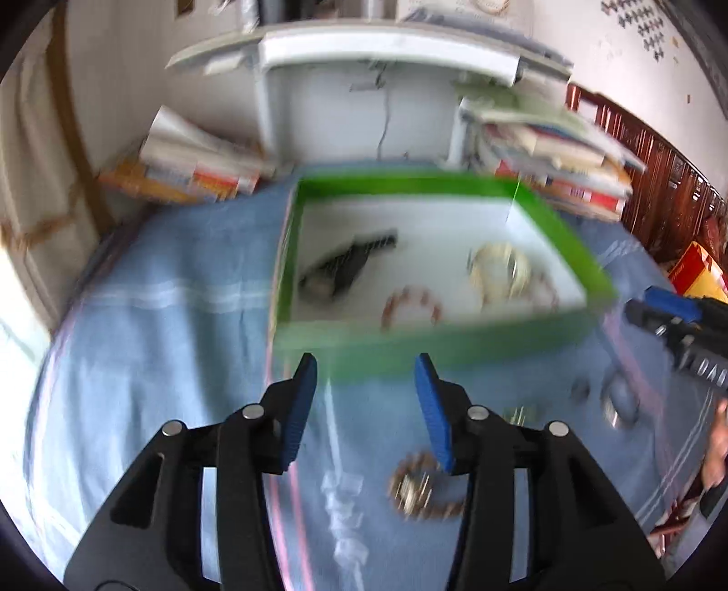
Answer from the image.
**Kindly provide the distance between pixel (299, 164) and the green-walled white-floored cardboard box at (454, 348).**
18.9 in

**Need the farther of pixel (277, 334) and the green-walled white-floored cardboard box at (454, 348) from the camera.**
The green-walled white-floored cardboard box at (454, 348)

**Which sits in front relative to the camera, pixel (359, 69) or pixel (226, 388)?**
Pixel (226, 388)

**Is pixel (144, 221) more remote from the camera than pixel (530, 363)?**
Yes

**How much farther from the camera is pixel (299, 164) than pixel (381, 56)?**
13.0 in

